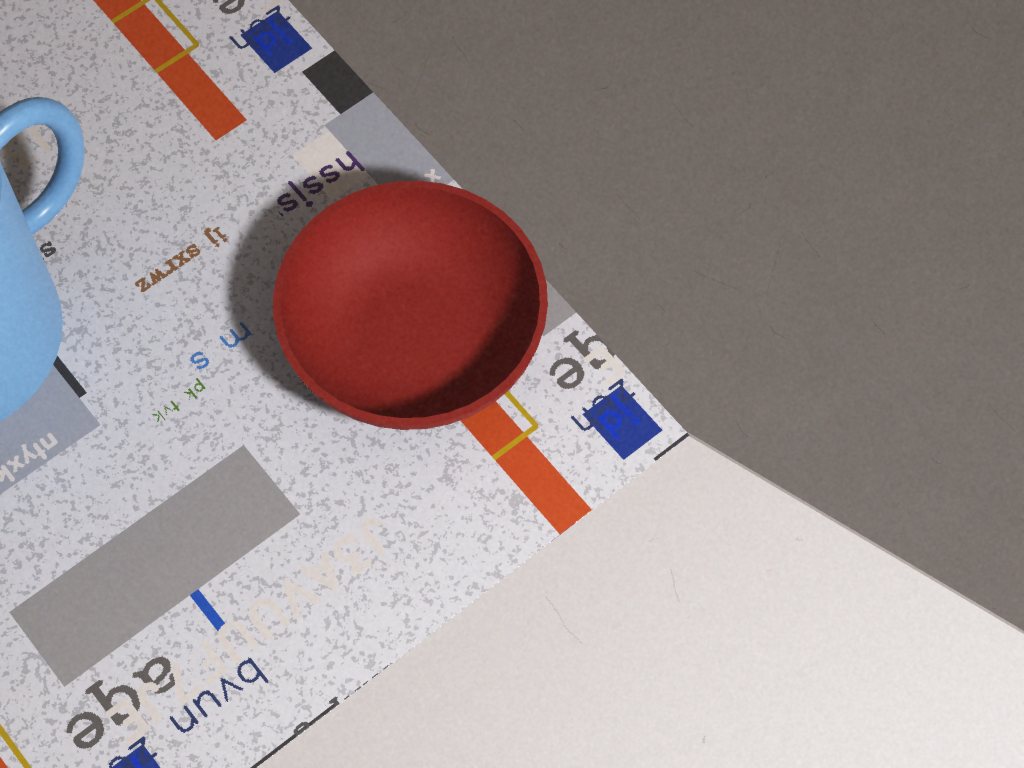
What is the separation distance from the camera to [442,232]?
77.3 centimetres

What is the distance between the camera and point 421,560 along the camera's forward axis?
0.730 meters

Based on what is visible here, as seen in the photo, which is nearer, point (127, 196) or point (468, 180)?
point (127, 196)

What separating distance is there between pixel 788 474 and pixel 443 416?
1.067m

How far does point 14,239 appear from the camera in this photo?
27.29 inches

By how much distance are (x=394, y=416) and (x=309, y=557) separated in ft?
0.199

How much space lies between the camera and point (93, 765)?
0.698 metres

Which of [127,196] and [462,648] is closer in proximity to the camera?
[462,648]

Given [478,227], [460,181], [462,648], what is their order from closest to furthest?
[462,648]
[478,227]
[460,181]

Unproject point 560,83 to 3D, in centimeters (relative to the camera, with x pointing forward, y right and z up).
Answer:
(192.0, 4.7, 29.0)

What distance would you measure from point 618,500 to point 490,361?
0.237 feet

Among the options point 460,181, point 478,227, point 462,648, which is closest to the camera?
point 462,648

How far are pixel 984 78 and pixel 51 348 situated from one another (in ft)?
4.457

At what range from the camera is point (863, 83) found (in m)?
1.921

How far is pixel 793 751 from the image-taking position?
702 millimetres

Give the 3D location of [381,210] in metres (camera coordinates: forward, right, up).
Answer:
(0.768, -0.050, 0.067)

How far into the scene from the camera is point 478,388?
748 millimetres

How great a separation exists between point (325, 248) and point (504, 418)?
0.095m

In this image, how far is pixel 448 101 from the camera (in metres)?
1.911

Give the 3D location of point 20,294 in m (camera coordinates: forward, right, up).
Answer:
(0.710, -0.175, 0.032)

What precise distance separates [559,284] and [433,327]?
106.8cm

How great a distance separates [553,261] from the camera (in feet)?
6.031
